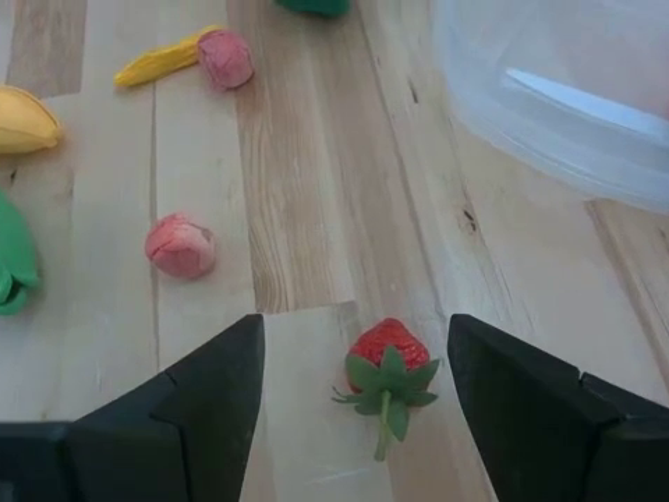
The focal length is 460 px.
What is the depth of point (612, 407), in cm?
6.2
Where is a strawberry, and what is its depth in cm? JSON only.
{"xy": [389, 364], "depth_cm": 16.0}
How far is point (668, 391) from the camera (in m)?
0.176
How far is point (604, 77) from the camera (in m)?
0.232
